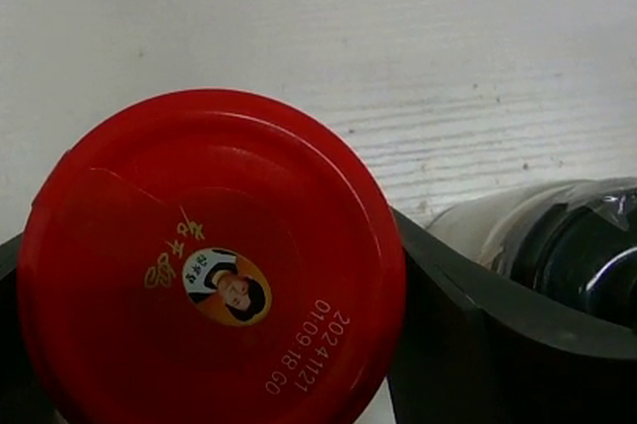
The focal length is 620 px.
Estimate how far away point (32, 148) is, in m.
0.260
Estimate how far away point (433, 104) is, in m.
0.253
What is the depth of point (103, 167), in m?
0.105
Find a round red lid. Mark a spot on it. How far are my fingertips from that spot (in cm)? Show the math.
Where the fingertips would meet: pixel (224, 222), depth ≈ 14.9 cm
Round red lid: pixel (213, 274), depth ≈ 10.2 cm
Ahead = object depth - fingertip depth = 10.2 - 14.9 = -4.7 cm
Right of the fingertips ≈ 0.0 cm
Down from the fingertips ≈ 0.3 cm
Distance = √(ahead² + right² + down²) = √((-4.7)² + 0.0² + 0.3²) = 4.7 cm
